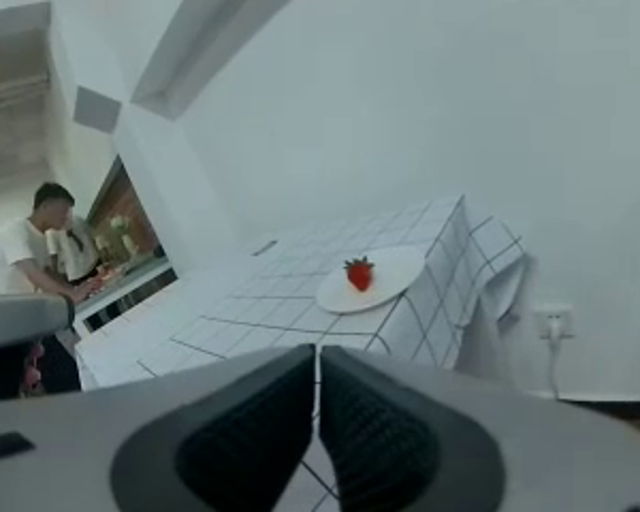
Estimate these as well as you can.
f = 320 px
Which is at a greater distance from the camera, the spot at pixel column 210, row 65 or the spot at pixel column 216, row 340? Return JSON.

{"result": "spot at pixel column 210, row 65"}

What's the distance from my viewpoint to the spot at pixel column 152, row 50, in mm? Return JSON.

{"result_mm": 833}

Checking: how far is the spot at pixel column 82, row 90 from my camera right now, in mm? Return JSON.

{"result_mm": 1030}

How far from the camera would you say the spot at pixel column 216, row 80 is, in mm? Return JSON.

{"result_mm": 931}

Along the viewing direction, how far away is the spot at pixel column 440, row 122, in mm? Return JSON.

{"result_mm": 578}

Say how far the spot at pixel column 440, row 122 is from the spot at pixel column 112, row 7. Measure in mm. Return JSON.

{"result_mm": 1299}

